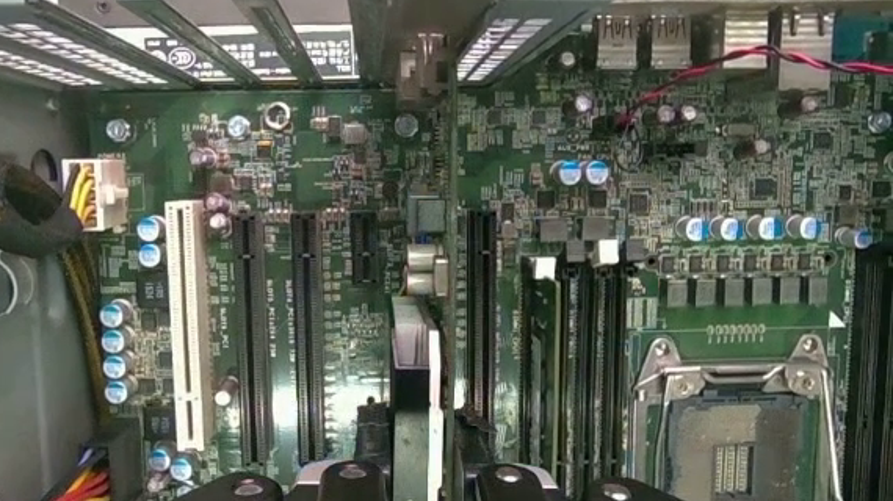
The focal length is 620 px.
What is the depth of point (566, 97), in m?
0.216
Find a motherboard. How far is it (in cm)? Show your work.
Position in the image: (630, 288)
Edge pixels: (107, 329), (852, 289)
Apparent size = √((852 − 107)² + (329 − 289)²) = 746 px
Actual size ≈ 27.0 cm
Depth = focal length × actual size ÷ apparent size = 620 × 27.0 ÷ 746 = 22.4 cm
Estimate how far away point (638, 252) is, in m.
0.206
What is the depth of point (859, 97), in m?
0.219
